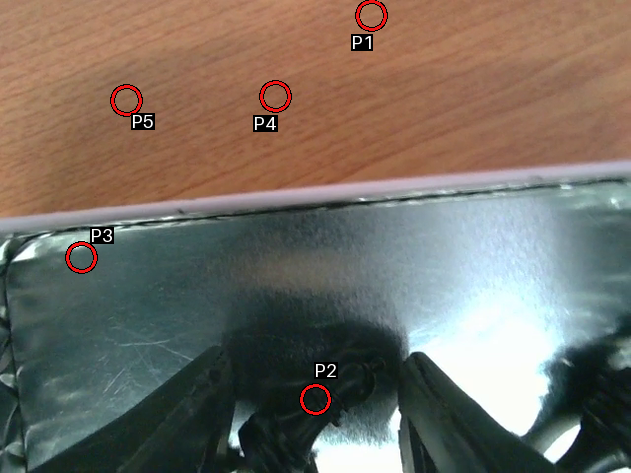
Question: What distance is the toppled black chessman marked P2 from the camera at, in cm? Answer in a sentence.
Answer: It's about 10 cm away.

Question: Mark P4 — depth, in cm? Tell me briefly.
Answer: Roughly 10 cm from the viewpoint.

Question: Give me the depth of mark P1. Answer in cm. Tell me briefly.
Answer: 10 cm, roughly.

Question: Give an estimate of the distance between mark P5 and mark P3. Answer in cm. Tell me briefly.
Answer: Around 4 cm, point to point.

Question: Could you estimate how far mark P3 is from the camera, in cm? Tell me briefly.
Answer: 10 cm, roughly.

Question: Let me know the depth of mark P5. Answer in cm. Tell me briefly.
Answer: Roughly 10 cm from the viewpoint.

